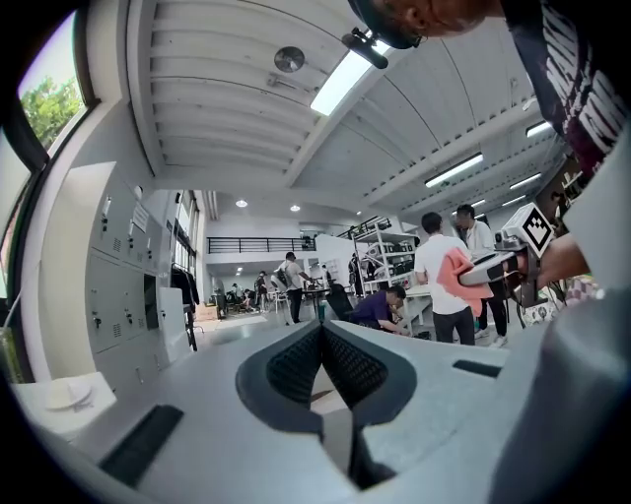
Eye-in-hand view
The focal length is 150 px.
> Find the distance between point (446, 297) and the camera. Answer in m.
Around 0.952 m.
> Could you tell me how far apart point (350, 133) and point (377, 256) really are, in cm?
Around 191.9 cm.
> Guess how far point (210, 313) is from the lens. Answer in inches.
Around 155.3 in.
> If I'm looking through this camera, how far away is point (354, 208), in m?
Around 3.176 m.
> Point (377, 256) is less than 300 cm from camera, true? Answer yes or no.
Yes.
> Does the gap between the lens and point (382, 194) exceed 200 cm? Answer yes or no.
Yes.
